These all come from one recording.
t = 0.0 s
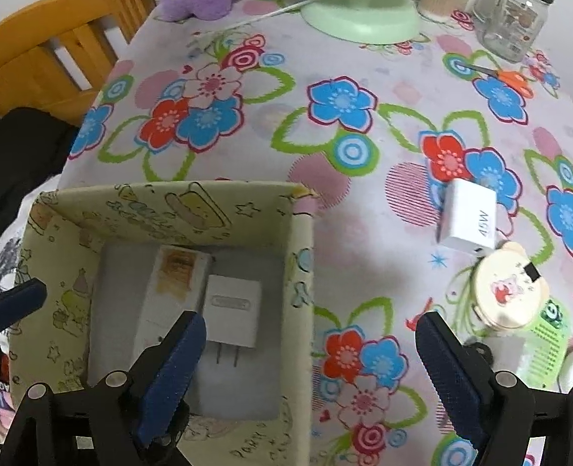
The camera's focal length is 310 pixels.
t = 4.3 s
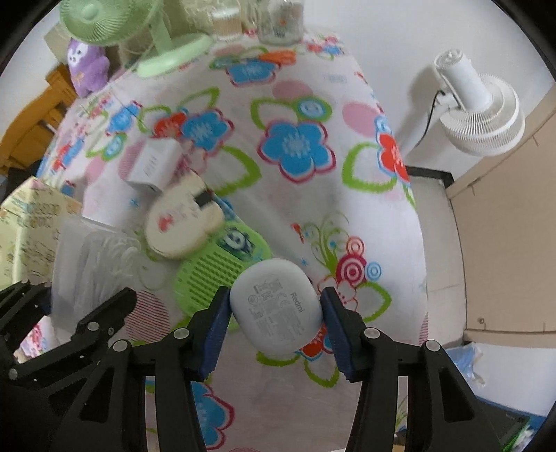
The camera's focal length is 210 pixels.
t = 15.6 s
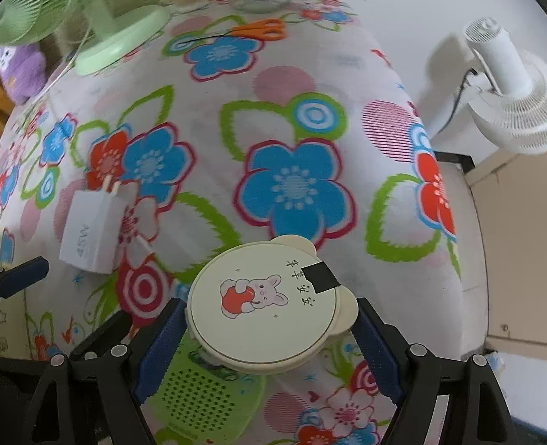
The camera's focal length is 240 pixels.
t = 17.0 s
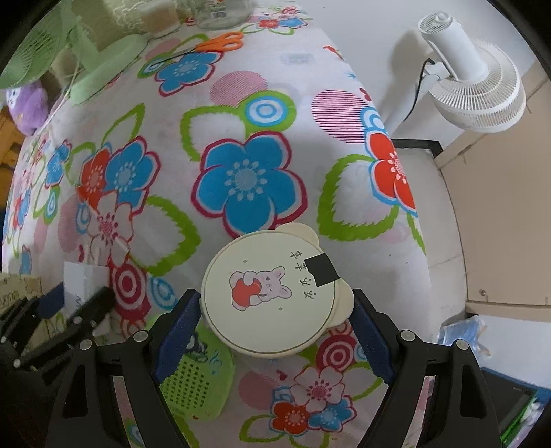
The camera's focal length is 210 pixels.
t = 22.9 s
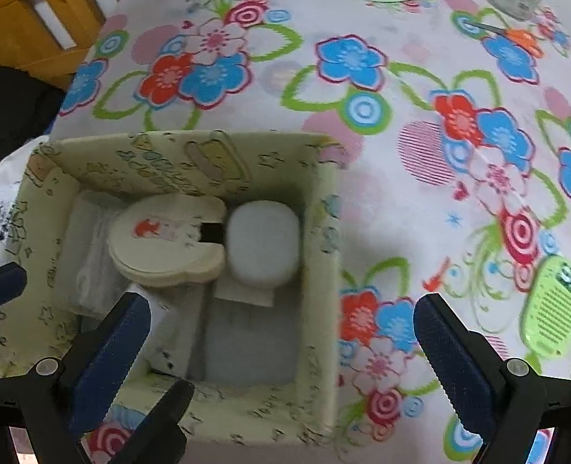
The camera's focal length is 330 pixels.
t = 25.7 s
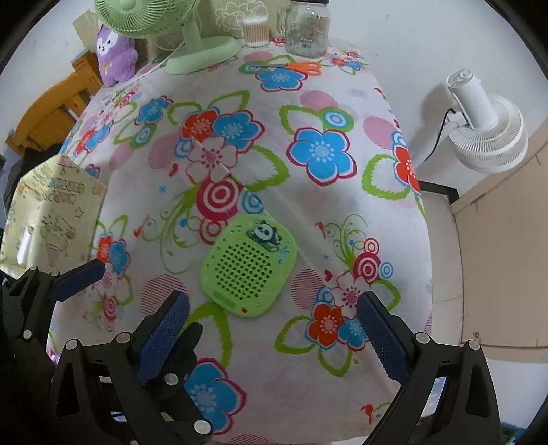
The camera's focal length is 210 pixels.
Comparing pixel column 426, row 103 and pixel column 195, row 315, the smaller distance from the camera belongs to pixel column 195, row 315.
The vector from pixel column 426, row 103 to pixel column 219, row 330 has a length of 31.9 in.
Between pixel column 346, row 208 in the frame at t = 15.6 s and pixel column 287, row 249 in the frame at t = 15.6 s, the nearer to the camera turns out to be pixel column 287, row 249 in the frame at t = 15.6 s.
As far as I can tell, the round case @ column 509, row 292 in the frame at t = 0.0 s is 8.1 in from the camera.
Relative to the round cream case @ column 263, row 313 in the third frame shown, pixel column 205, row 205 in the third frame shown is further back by 2.3 in.
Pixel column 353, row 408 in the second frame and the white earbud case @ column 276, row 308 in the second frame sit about 5.9 in from each other.
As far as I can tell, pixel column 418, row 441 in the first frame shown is 7.2 in from the camera.
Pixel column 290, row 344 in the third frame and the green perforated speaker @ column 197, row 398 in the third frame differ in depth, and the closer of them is pixel column 290, row 344 in the third frame.
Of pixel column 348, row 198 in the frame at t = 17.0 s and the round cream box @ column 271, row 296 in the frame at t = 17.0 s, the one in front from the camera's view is the round cream box @ column 271, row 296 in the frame at t = 17.0 s.
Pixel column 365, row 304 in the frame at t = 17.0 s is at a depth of 3.6 in.
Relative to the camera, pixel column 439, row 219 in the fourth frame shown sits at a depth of 34.1 in.
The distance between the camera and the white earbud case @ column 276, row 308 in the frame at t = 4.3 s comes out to 4.0 in.
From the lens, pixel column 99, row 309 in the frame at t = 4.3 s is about 3.4 in away.
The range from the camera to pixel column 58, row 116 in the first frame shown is 25.6 in.
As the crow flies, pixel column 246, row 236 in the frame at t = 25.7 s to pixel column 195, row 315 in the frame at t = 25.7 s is 3.5 in.
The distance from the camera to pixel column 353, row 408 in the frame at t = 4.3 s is 5.7 in.
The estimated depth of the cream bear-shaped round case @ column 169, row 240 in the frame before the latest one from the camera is 7.5 in.
